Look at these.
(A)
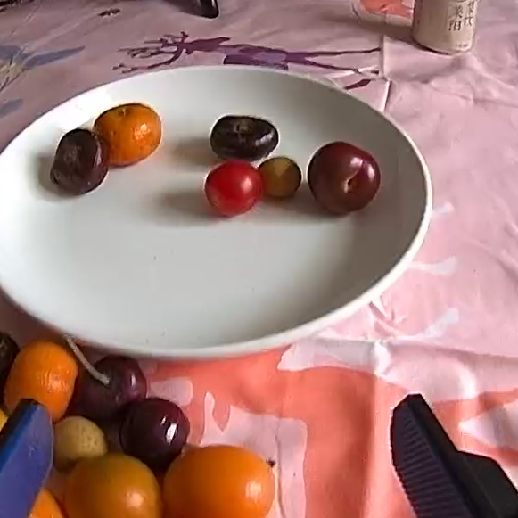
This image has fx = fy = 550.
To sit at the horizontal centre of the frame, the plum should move left.
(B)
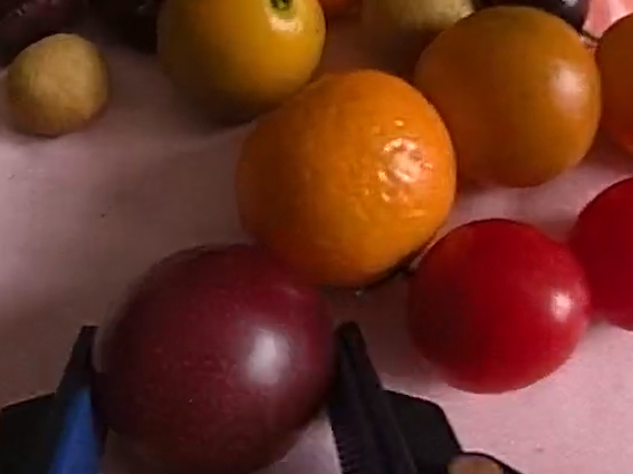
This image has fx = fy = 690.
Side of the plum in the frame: left.
